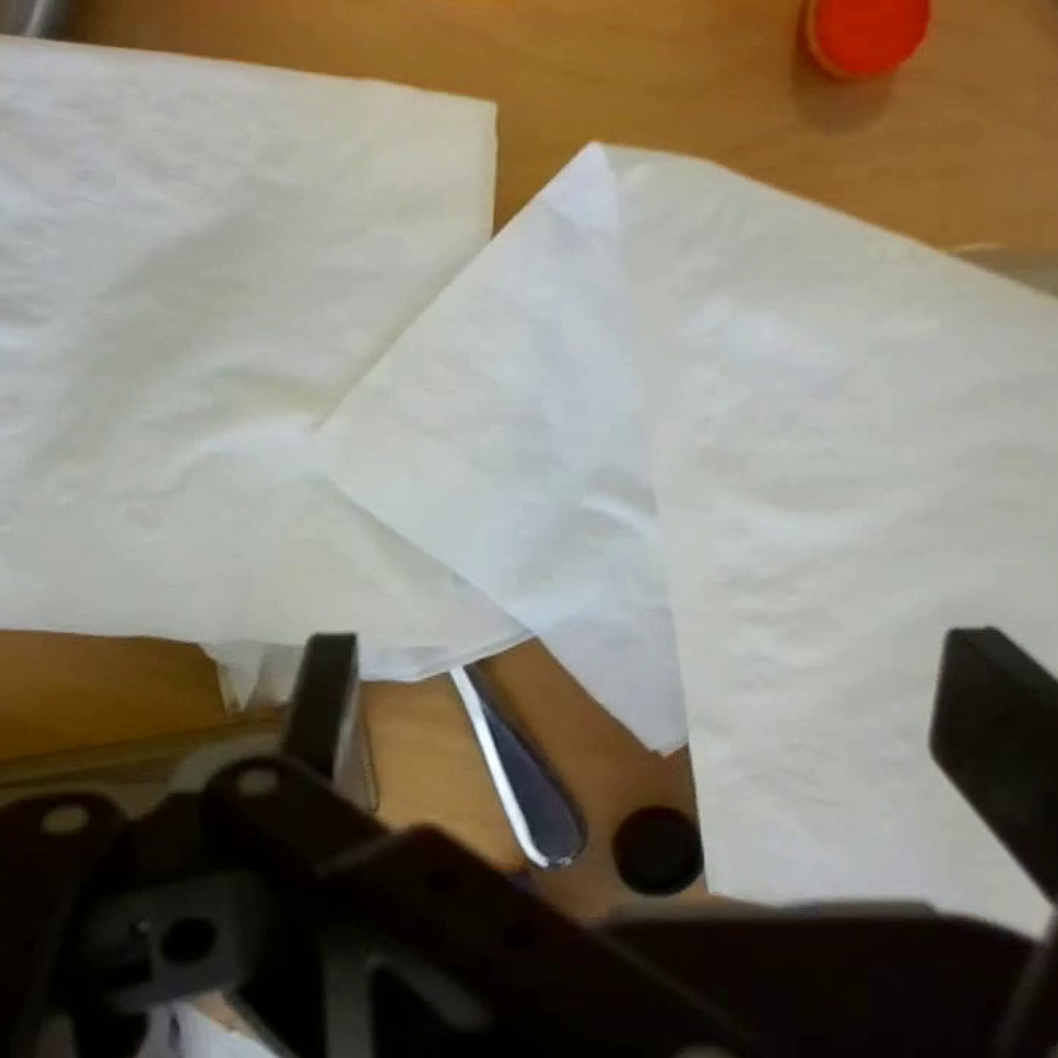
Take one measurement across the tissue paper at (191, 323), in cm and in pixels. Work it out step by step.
Physical size ≈ 16.6 cm
Edge pixels: (177, 56), (208, 641)
Size in pixels = √((208 - 177)² + (641 - 56)²) = 586 px
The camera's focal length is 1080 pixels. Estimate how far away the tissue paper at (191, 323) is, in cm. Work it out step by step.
Depth = focal length × physical size / size in pixels = 1080 × 16.6 / 586 = 30.6 cm
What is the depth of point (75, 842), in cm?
10.3
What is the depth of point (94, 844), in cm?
10.3
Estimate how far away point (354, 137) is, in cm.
28.9
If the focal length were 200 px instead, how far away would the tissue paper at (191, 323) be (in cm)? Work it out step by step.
Depth = focal length × physical size / size in pixels = 200 × 16.6 / 586 = 5.7 cm
